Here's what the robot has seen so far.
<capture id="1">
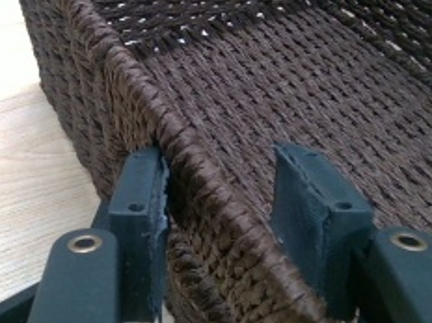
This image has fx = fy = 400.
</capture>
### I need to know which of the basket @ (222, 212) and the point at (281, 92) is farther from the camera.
point at (281, 92)

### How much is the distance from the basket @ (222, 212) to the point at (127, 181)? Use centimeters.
2.0

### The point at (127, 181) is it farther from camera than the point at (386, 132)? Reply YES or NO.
NO.

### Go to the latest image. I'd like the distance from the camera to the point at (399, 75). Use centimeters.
29.7

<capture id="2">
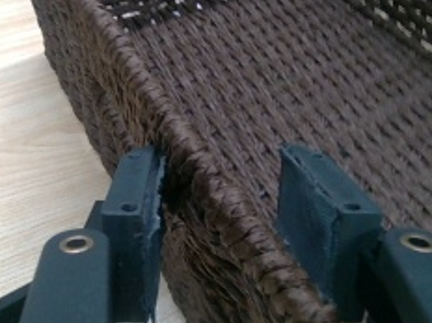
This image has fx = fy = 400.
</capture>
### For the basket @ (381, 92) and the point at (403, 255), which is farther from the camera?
basket @ (381, 92)

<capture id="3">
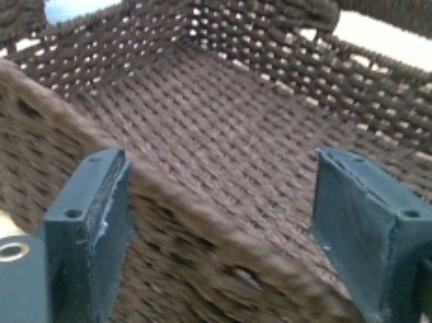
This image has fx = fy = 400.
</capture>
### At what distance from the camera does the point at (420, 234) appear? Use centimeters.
7.4

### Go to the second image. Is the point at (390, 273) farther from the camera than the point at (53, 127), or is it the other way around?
point at (53, 127)

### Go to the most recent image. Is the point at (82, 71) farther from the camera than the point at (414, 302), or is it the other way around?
point at (82, 71)

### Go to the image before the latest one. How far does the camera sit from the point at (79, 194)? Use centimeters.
21.7

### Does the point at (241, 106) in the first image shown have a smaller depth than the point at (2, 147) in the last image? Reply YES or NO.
NO.

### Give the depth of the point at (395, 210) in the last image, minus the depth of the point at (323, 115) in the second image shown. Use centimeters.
-18.1

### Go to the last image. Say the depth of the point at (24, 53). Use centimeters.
28.9

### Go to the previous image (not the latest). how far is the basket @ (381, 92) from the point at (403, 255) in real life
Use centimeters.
22.8

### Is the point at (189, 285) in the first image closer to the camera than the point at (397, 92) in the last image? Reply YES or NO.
YES.

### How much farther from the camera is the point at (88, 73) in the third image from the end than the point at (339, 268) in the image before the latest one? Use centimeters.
6.1

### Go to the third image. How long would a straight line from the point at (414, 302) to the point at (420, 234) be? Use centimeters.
1.3

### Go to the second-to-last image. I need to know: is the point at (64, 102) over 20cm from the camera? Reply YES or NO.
YES.

